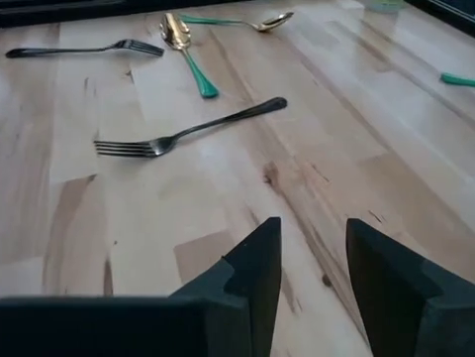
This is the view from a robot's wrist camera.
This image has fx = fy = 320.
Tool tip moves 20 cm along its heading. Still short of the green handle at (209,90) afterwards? yes
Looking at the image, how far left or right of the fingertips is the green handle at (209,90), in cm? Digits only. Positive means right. -10.3
